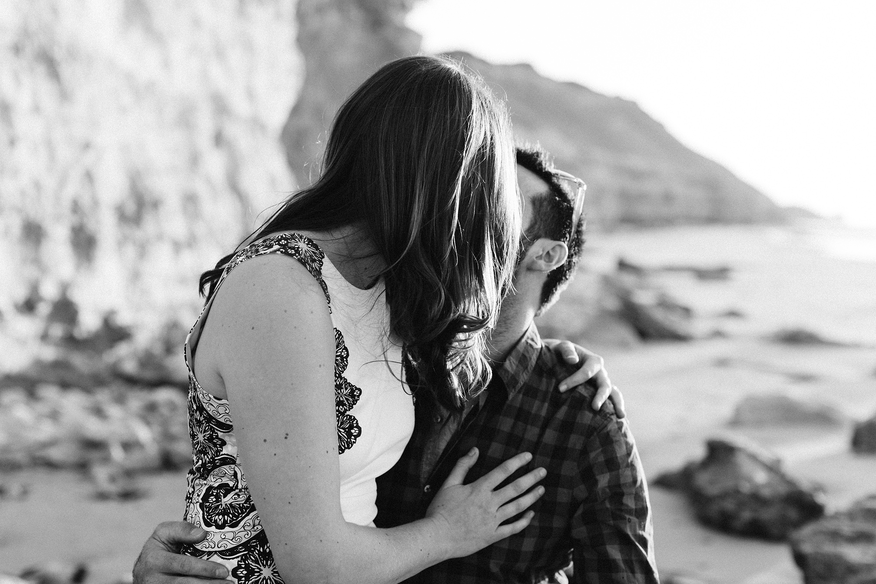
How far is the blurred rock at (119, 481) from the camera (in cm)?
464.1
